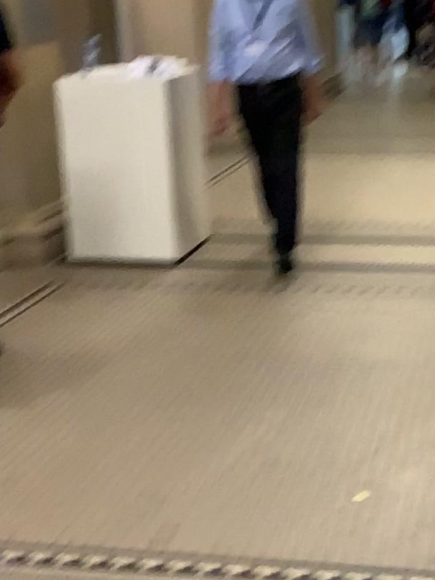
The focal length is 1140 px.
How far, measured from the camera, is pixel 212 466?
11.7 ft

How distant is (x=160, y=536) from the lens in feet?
10.4

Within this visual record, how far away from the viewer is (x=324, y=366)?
4388 millimetres

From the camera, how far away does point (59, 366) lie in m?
4.57

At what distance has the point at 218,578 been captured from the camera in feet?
9.55
